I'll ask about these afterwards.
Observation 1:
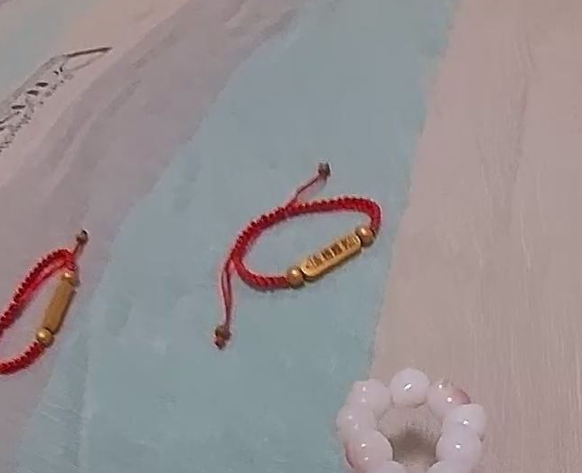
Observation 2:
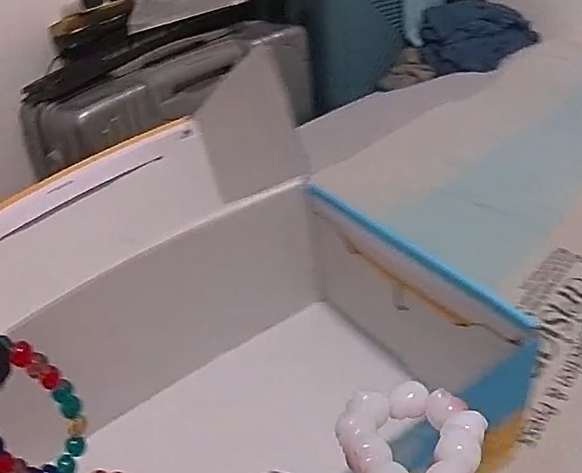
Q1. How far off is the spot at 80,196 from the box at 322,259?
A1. about 29 cm

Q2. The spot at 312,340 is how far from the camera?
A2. about 46 cm

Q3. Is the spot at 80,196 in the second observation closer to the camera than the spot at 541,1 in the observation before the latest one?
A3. no

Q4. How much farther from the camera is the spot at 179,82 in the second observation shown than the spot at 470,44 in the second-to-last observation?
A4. 39 cm

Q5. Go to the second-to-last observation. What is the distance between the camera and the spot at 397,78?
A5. about 37 cm

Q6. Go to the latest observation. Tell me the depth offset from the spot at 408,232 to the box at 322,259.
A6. about -13 cm

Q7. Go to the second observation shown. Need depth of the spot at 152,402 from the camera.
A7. about 43 cm

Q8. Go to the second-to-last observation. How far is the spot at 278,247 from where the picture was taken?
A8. about 26 cm

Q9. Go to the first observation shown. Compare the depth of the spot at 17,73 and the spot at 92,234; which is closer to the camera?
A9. the spot at 92,234

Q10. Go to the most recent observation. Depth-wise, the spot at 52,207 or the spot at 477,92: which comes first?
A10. the spot at 52,207

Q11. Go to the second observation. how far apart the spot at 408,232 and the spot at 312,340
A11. about 20 cm

